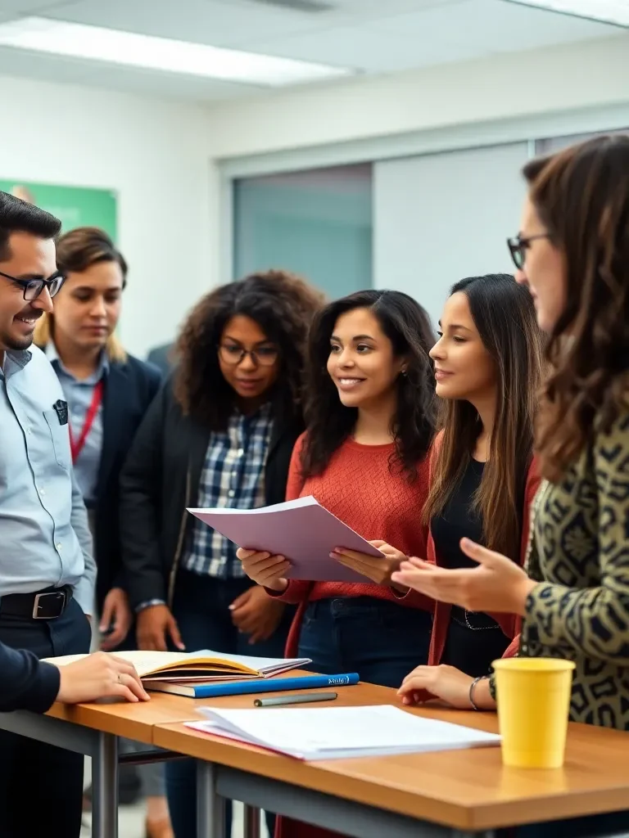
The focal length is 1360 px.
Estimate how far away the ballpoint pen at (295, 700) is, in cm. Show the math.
Edge pixels: (254, 704), (337, 694)
Actual size parallel to the image plane ≈ 13.8 cm
Size in the image = √((337 - 254)² + (704 - 694)²) = 84 px
Depth = focal length × actual size / size in the image = 1360 × 13.8 / 84 = 223.4 cm
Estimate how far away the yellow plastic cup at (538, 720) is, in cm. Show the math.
Edge pixels: (533, 657), (533, 769)
Actual size parallel to the image plane ≈ 14.1 cm
Size in the image = 769 - 657 = 112 px
Depth = focal length × actual size / size in the image = 1360 × 14.1 / 112 = 171.2 cm
